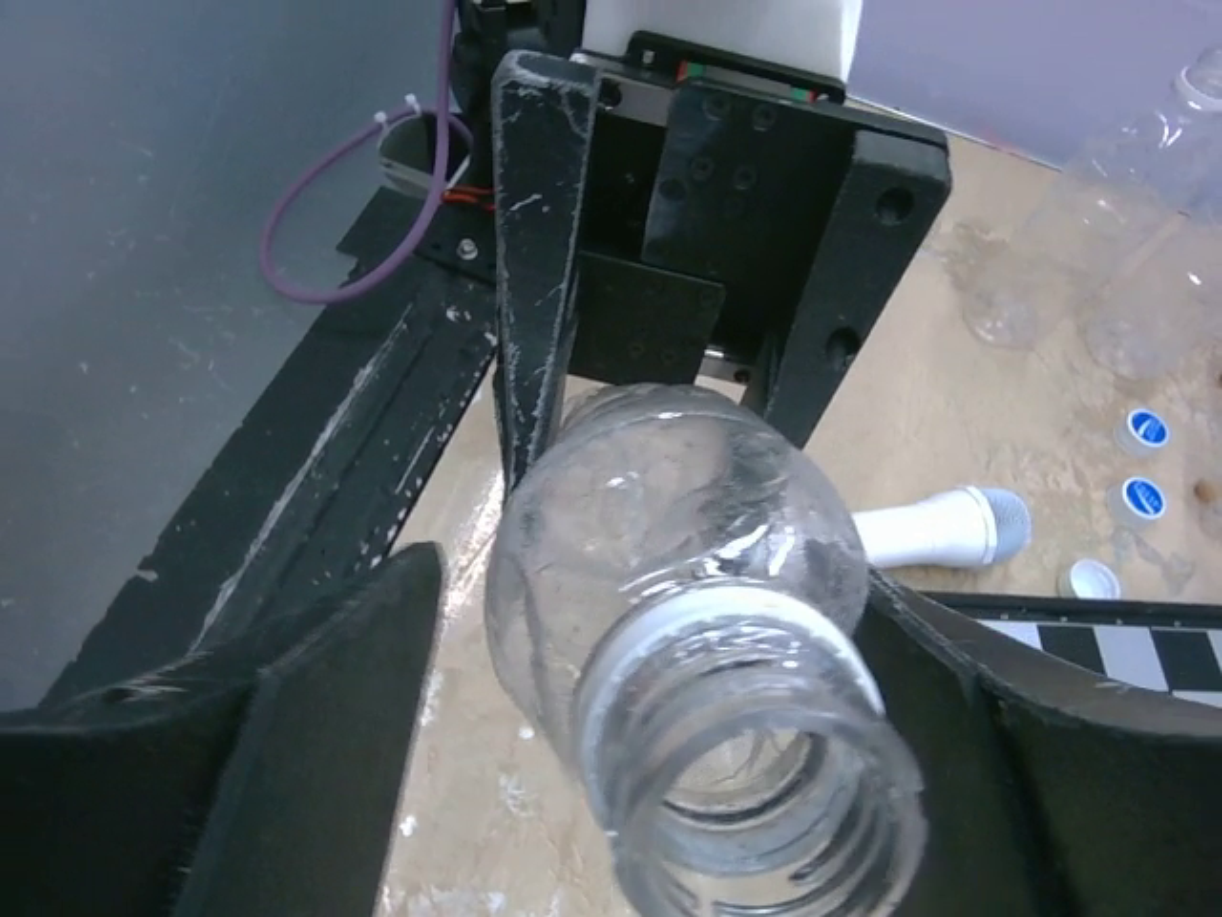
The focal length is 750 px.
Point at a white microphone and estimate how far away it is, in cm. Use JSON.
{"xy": [969, 526], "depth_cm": 41.7}
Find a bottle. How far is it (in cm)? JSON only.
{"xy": [1138, 172], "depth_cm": 42.2}
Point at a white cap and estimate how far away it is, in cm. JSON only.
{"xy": [1089, 581], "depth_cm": 44.5}
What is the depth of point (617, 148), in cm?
17.6
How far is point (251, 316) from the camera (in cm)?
46.5
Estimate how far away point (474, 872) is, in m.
0.35
